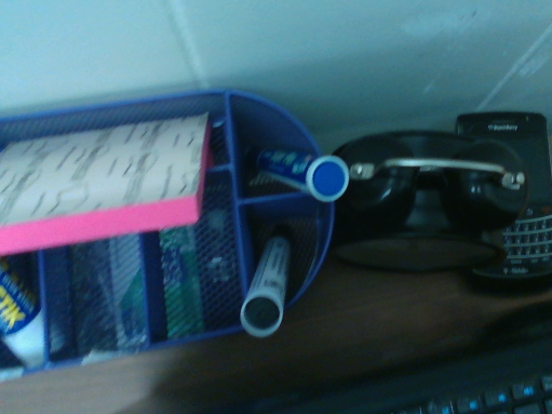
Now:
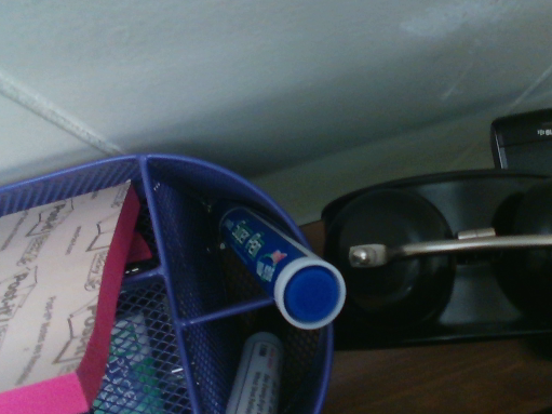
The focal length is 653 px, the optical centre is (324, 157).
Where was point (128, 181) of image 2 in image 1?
[206, 112]
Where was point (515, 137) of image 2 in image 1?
[472, 128]
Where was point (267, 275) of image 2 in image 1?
[301, 169]
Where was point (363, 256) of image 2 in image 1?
[359, 170]
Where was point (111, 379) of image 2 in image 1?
[164, 262]
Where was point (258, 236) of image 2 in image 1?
[293, 153]
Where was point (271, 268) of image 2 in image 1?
[305, 164]
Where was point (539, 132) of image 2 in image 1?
[489, 127]
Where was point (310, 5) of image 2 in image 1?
[352, 4]
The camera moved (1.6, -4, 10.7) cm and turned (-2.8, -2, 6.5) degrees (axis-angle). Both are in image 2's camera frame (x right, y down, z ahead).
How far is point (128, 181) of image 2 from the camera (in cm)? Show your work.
Match in image 1: (206, 112)
Lens distortion: small
Corrected for the turn = (206, 112) rotated by (2.8, 2, -6.5) degrees = (223, 93)
Disparity in x = 223 - 128 = 95 px
Pixels from centre = 223 - 324 = -101 px
Depth = (focal length * move right - pixels from centre * move ahead) / disparity = (653 * 1.6 - (-101) * 10.7) / 95 = (1044.8 - (-1080.7)) / 95 = 2125.5 / 95 = 22.4 cm
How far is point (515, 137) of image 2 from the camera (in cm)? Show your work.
Match in image 1: (472, 128)
Lens distortion: small
Corrected for the turn = (472, 128) rotated by (2.8, 2, -6.5) degrees = (491, 78)
Disparity in y = 78 - 137 = -59 px
Pixels from centre = 78 - 157 = -79 px
Depth = (focal length * move down - pixels from centre * move ahead) / disparity = (653 * (-4) - (-79) * 10.7) / (-59) = (-2612 - (-845.3)) / (-59) = -1766.7 / (-59) = 29.9 cm
